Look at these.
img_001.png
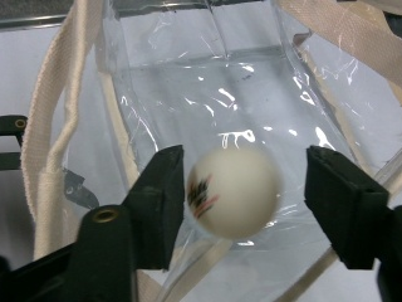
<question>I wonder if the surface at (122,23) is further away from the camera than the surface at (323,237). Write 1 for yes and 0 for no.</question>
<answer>1</answer>
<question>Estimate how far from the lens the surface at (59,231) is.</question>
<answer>8.0cm</answer>
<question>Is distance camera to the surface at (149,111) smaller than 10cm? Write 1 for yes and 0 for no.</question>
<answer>0</answer>
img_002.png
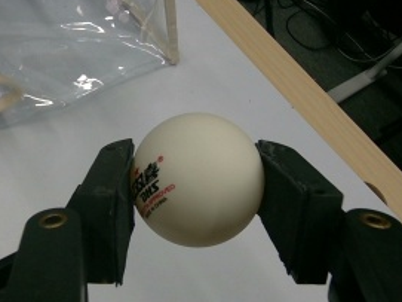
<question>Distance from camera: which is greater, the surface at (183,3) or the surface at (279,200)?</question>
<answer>the surface at (183,3)</answer>
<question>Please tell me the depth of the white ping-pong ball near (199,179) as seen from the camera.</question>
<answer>7.8cm</answer>
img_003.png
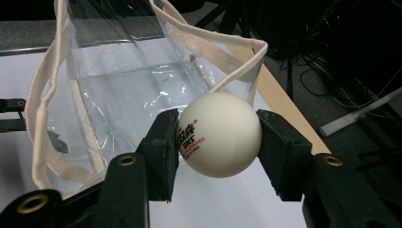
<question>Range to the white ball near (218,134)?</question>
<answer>8.2cm</answer>
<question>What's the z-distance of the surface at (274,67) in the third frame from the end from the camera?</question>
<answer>33.0cm</answer>
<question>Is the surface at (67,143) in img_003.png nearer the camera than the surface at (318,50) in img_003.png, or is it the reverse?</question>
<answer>the surface at (67,143) in img_003.png</answer>
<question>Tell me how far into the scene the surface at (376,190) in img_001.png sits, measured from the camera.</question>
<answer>6.7cm</answer>
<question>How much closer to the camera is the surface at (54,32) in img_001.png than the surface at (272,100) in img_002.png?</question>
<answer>10.3cm</answer>
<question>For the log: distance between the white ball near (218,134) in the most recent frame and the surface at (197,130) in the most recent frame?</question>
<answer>0.9cm</answer>
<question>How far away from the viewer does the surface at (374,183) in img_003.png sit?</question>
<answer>121.3cm</answer>
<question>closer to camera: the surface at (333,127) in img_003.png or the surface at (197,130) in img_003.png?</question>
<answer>the surface at (197,130) in img_003.png</answer>
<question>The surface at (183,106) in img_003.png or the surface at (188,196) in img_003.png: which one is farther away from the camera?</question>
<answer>the surface at (183,106) in img_003.png</answer>
